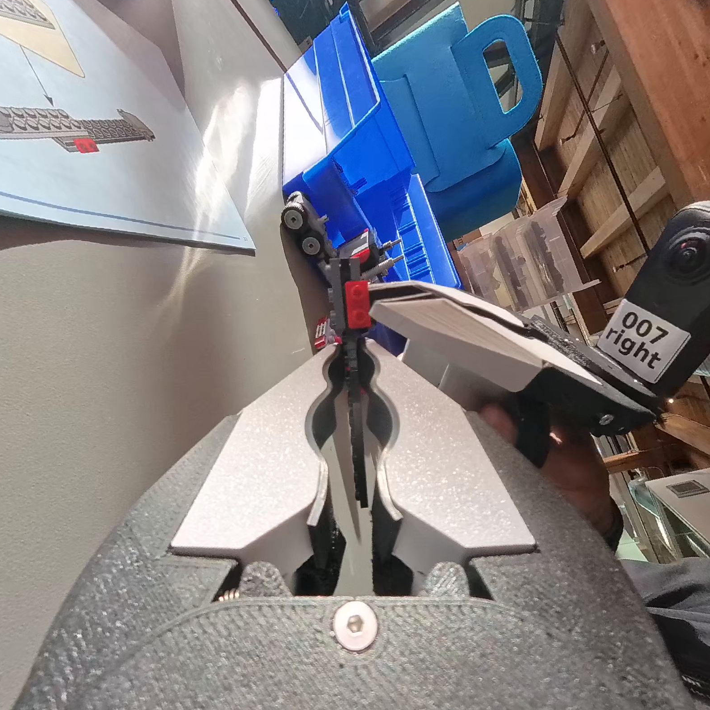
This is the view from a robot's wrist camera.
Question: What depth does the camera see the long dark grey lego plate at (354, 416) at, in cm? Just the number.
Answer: 13.4

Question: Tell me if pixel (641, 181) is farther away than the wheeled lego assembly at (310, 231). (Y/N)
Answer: Y

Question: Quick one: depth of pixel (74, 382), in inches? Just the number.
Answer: 4.2

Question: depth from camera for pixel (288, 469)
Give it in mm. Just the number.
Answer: 77

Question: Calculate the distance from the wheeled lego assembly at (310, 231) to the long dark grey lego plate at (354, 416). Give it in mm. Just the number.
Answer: 215

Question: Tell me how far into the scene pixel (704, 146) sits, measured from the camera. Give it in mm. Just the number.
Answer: 3060

